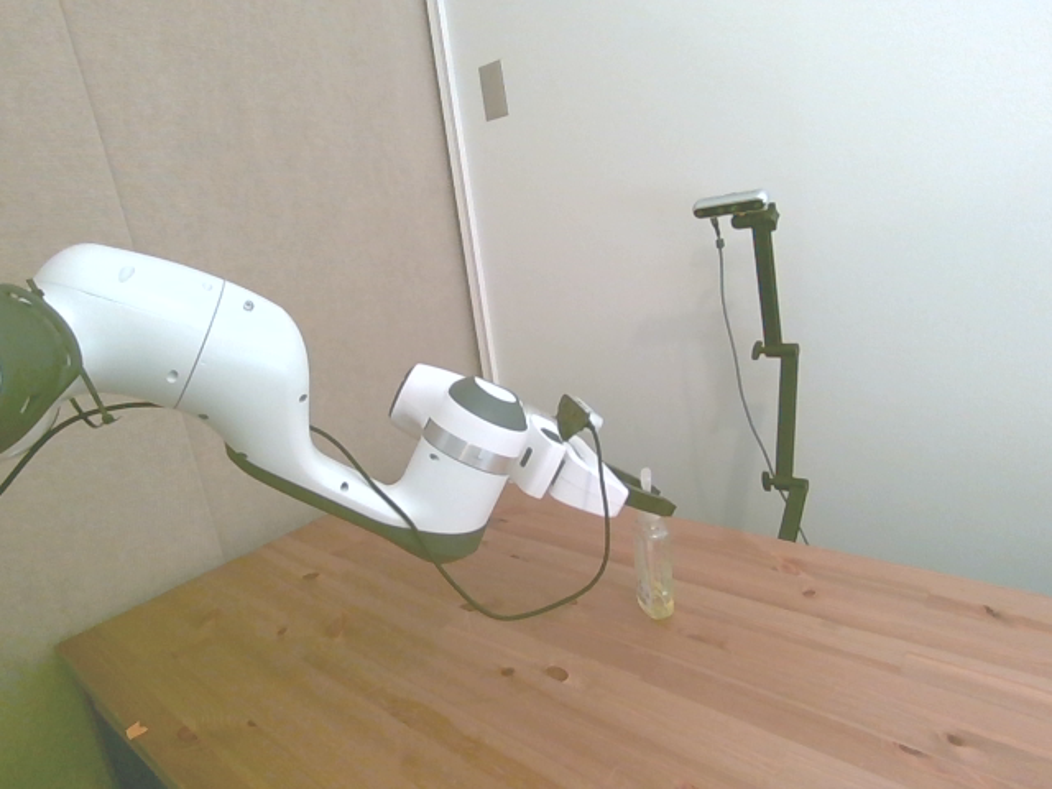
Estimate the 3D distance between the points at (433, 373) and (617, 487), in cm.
22.9
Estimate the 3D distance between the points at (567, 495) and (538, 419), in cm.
9.4
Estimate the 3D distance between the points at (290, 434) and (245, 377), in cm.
6.2
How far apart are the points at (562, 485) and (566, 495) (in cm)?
1.1
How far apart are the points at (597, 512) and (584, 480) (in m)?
0.037
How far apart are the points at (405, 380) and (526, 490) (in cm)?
17.3
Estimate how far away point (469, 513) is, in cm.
60.9
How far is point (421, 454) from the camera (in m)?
0.616
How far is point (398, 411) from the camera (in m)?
0.676
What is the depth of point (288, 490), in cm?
52.9
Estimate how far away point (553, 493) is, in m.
0.675
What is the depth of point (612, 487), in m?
0.670
